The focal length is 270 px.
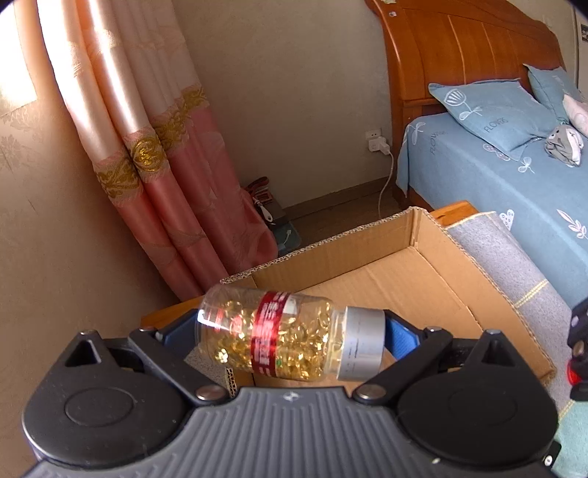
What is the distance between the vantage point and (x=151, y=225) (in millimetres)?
394

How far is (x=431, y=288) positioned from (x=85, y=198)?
0.497 metres

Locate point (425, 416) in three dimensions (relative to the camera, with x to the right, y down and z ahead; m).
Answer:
(0.030, 0.037, 0.047)

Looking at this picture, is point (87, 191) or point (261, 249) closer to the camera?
point (87, 191)

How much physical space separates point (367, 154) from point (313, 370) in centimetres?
124.8

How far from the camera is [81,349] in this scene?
70mm

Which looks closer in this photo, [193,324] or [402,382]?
[402,382]

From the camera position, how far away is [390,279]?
0.313 meters

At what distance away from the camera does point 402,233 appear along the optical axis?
1.053 ft

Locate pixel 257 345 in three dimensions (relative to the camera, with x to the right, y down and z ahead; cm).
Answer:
(-1.5, 4.3, 11.5)

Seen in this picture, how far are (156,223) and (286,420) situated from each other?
0.417m

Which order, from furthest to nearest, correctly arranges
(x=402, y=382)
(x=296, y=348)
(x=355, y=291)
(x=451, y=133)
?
(x=451, y=133)
(x=355, y=291)
(x=296, y=348)
(x=402, y=382)

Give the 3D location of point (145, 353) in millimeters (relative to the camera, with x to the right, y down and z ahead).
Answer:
(-47, 34, 74)

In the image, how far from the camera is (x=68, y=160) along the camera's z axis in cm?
29.3

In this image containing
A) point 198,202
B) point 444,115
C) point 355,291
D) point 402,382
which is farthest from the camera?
point 444,115

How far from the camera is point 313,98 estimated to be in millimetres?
974

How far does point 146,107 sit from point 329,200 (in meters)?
1.036

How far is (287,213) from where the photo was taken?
128.1cm

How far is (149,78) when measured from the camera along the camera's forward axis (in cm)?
32.9

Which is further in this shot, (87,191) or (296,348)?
(87,191)

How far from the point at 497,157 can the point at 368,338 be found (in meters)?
0.883

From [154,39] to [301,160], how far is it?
0.831m

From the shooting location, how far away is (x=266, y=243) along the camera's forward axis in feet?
2.989
